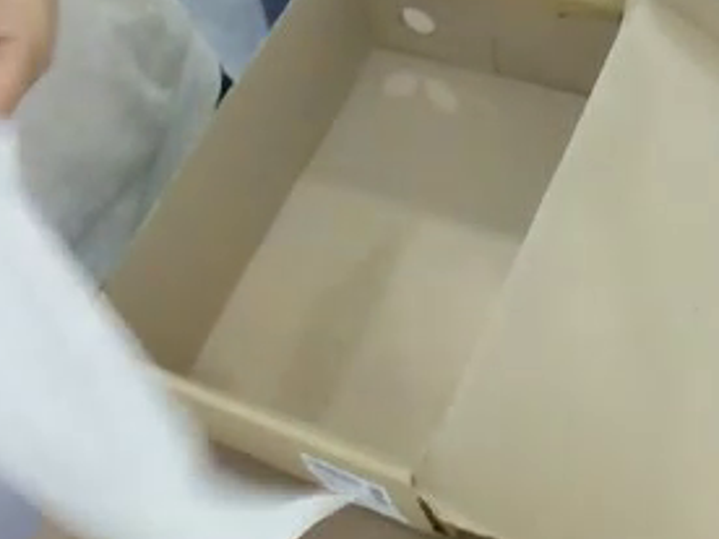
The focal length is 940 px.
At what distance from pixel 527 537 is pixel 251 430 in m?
0.155

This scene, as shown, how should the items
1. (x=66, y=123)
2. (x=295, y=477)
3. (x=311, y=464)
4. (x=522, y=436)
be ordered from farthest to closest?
(x=66, y=123)
(x=295, y=477)
(x=311, y=464)
(x=522, y=436)

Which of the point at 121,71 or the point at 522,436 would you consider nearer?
the point at 522,436

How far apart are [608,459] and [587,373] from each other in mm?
44

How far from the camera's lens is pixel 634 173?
493mm

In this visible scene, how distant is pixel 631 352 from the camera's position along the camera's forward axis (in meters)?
0.465

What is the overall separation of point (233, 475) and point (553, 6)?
0.364 m

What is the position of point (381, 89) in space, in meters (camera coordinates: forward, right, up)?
(0.698, 0.016, 0.134)

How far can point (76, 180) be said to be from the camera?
0.711 m

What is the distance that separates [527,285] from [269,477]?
0.707 ft

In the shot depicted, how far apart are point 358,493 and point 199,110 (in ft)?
1.480

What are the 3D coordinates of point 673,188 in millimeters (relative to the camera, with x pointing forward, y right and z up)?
(498, 171, 46)

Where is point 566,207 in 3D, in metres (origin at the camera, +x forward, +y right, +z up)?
(0.477, 0.106, 0.033)

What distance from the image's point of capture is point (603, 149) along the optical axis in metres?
0.493

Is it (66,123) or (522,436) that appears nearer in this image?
(522,436)

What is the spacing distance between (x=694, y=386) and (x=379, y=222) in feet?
0.823

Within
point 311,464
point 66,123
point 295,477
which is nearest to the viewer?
point 311,464

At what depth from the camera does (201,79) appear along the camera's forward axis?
32.56 inches

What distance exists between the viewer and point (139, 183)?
786 mm

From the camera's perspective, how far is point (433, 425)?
0.560 meters

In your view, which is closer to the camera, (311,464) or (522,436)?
(522,436)

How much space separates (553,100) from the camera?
660 millimetres

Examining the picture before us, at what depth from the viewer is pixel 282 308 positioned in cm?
62.5
